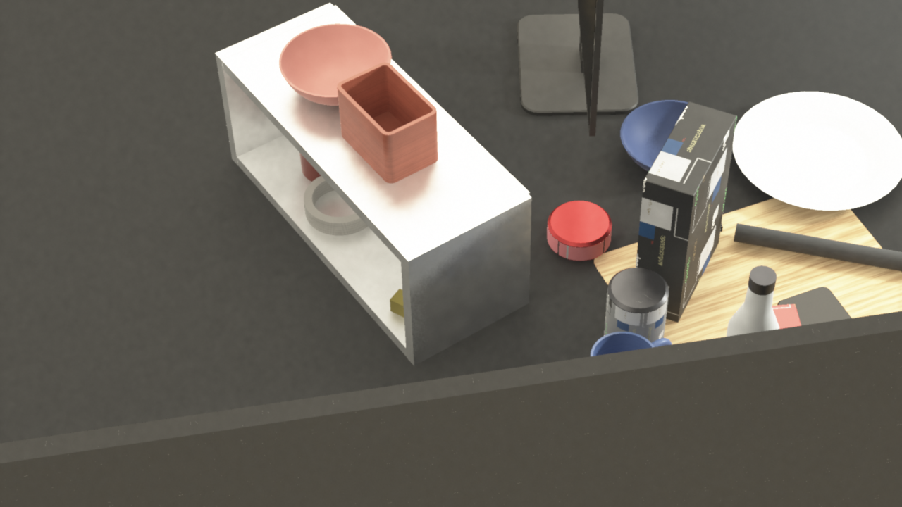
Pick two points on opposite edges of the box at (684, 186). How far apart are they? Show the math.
Physical size ≈ 27.5 cm
Edge pixels: (666, 317), (696, 103)
Apparent size = √((696 - 666)² + (317 - 103)²) = 216 px
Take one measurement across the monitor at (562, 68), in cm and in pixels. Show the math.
Physical size ≈ 16.9 cm
Edge pixels: (519, 71), (634, 65)
Apparent size = √((634 - 519)² + (71 - 65)²) = 115 px
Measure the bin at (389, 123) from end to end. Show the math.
Physical size ≈ 14.7 cm
Edge pixels: (347, 79), (430, 165)
Apparent size = √((430 - 347)² + (165 - 79)²) = 120 px
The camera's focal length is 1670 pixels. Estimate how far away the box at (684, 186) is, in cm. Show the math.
Depth = focal length · physical size / apparent size = 1670 · 27.5 / 216 = 212.6 cm
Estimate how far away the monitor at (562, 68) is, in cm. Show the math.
Depth = focal length · physical size / apparent size = 1670 · 16.9 / 115 = 245.4 cm
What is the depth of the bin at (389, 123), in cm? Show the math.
Depth = focal length · physical size / apparent size = 1670 · 14.7 / 120 = 204.6 cm
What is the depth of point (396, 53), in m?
2.505
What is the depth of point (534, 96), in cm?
242.0
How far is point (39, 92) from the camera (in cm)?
246.1
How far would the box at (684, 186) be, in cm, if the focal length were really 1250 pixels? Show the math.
Depth = focal length · physical size / apparent size = 1250 · 27.5 / 216 = 159.1 cm
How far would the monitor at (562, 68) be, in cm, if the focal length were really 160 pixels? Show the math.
Depth = focal length · physical size / apparent size = 160 · 16.9 / 115 = 23.5 cm
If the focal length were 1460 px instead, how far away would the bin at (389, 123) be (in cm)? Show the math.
Depth = focal length · physical size / apparent size = 1460 · 14.7 / 120 = 178.8 cm
